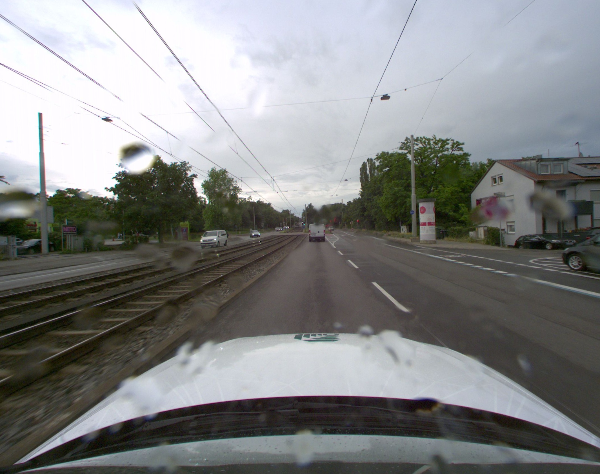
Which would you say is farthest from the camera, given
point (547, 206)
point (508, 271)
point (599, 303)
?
point (547, 206)

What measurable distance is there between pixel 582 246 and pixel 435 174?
29.5 metres

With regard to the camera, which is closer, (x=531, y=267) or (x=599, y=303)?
(x=599, y=303)

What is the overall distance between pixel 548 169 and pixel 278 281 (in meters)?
31.2

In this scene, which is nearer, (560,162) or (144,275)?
(144,275)

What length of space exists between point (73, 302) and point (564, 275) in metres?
14.3

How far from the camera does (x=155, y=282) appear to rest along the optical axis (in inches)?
375

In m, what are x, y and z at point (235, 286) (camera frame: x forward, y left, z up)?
(7.88, 1.82, -1.39)

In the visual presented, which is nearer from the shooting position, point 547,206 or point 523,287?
point 523,287

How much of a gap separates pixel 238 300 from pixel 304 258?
9.52m

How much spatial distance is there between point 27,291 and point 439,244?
25668 mm

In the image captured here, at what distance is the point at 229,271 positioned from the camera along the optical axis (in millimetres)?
12039

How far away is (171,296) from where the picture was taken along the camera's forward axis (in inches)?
310

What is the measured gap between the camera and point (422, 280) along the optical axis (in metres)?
8.22

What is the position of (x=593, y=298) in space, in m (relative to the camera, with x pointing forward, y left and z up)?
(5.69, -6.41, -1.33)

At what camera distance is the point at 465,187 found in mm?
36952

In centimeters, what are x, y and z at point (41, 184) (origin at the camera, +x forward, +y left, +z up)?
(2783, 2518, 507)

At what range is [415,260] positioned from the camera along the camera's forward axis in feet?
44.0

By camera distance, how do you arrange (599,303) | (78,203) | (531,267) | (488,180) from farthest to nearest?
(78,203) > (488,180) > (531,267) > (599,303)

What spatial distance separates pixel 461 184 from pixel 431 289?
3705cm

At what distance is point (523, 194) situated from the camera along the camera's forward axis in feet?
84.6

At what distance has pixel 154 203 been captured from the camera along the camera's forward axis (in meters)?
37.1

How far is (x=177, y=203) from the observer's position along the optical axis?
3517cm
